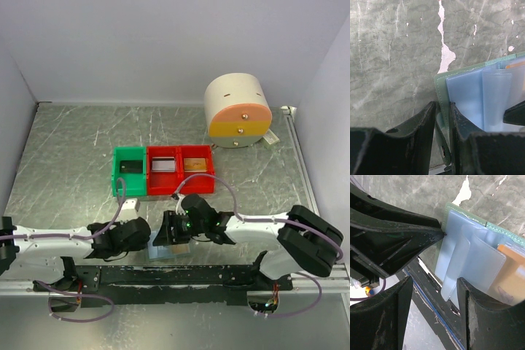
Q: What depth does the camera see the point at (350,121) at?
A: Depth: 136 mm.
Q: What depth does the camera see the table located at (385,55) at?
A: Depth: 130 mm.
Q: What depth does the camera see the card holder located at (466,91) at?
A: Depth: 155 mm.
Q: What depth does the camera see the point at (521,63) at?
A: Depth: 163 mm.
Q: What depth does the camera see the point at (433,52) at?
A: Depth: 140 mm.
